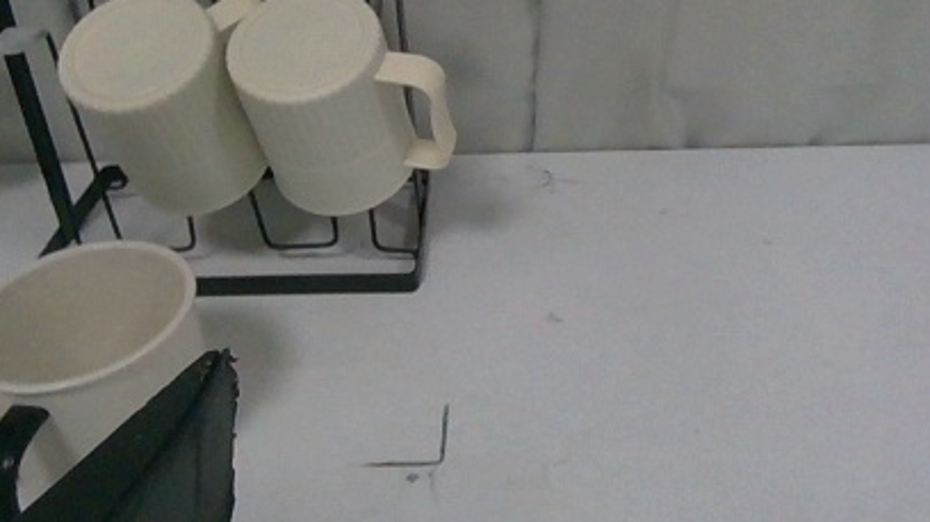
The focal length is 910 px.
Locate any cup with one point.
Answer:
<85, 340>
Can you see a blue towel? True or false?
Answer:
false
